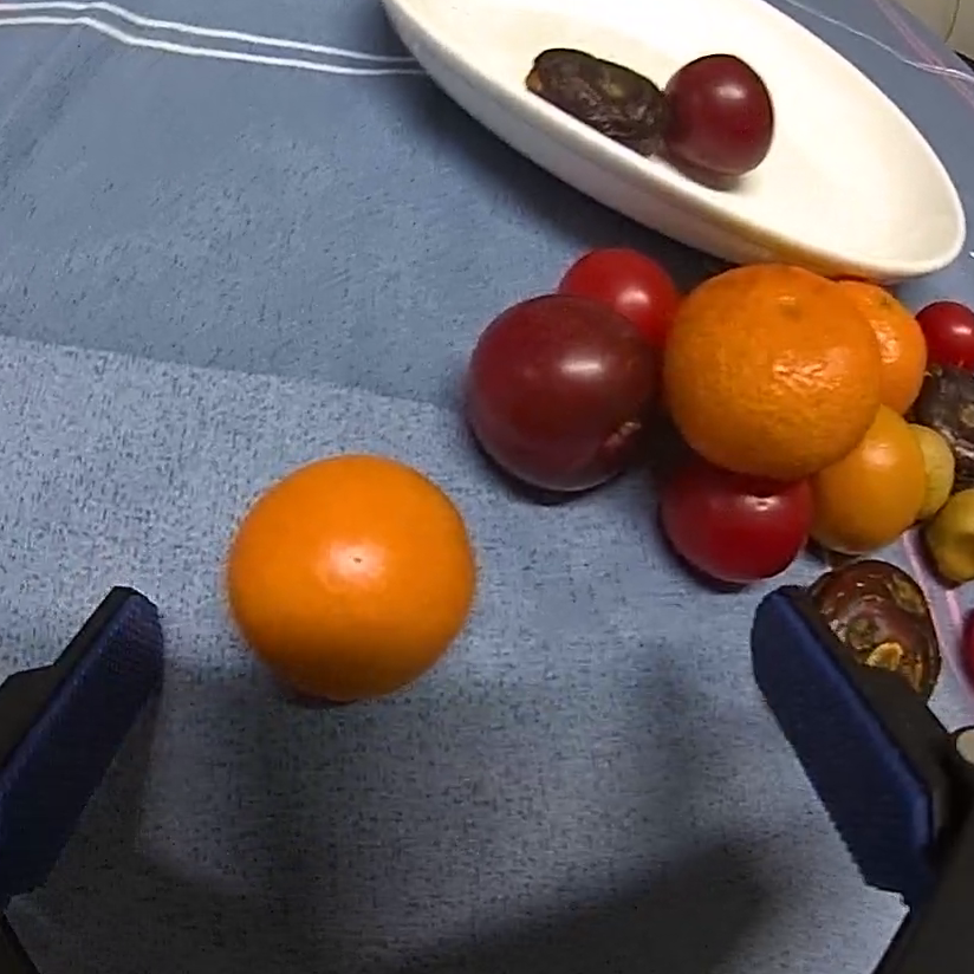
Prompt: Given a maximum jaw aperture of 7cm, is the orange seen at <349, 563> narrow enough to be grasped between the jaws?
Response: yes

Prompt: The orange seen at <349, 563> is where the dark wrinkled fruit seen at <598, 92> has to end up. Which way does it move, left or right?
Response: left

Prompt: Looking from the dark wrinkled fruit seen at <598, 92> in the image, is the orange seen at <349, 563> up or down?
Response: down

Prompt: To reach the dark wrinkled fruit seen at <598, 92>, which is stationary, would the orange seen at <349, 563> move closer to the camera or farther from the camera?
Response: farther

